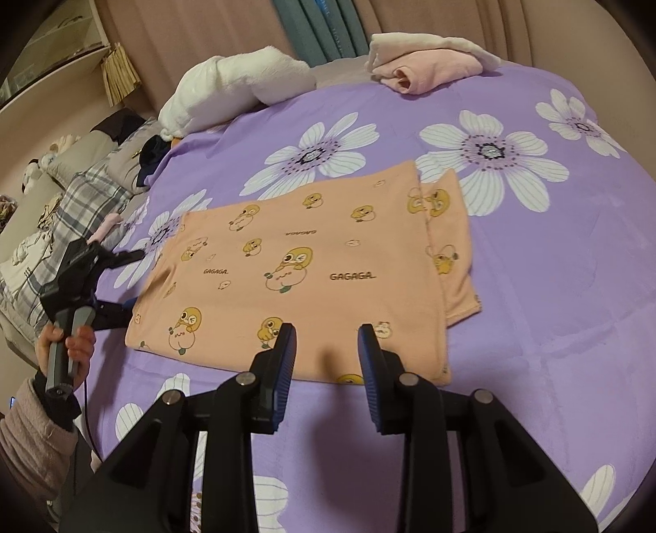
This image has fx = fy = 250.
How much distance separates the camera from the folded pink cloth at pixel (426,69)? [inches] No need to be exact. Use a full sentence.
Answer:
From where the picture was taken, the folded pink cloth at pixel (426,69) is about 13 inches away.
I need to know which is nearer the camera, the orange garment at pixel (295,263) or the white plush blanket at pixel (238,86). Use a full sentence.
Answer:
In the depth comparison of the orange garment at pixel (295,263) and the white plush blanket at pixel (238,86), the closer one is the orange garment.
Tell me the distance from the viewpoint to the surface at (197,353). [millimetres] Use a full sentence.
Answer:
The distance from the camera to the surface at (197,353) is 190 millimetres.
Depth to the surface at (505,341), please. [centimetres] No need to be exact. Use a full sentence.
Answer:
From the viewpoint of this photo, the surface at (505,341) is 13 centimetres away.
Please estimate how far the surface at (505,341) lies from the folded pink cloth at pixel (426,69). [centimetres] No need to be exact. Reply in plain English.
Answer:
Straight-line distance, the surface at (505,341) to the folded pink cloth at pixel (426,69): 48 centimetres.
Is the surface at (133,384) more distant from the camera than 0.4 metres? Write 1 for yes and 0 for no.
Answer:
0
